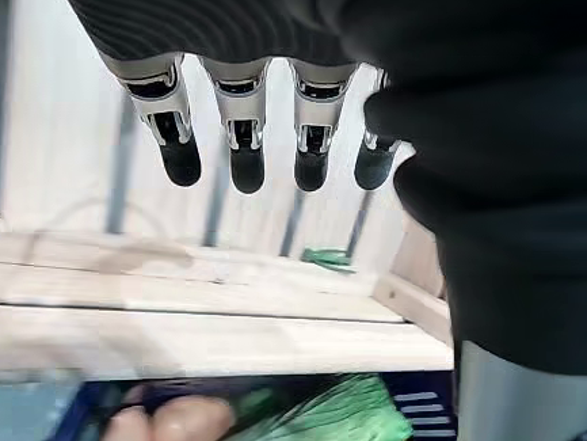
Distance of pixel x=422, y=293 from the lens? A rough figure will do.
about 0.37 metres
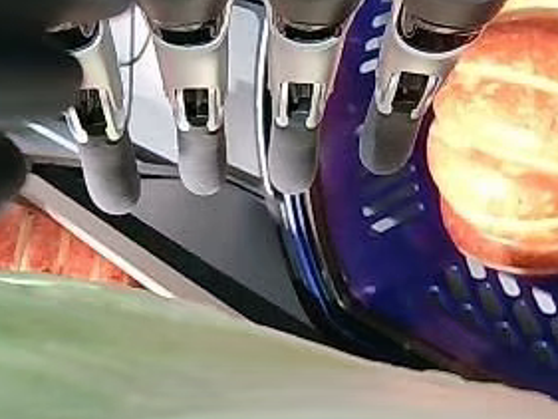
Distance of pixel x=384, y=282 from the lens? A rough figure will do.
about 0.48 metres
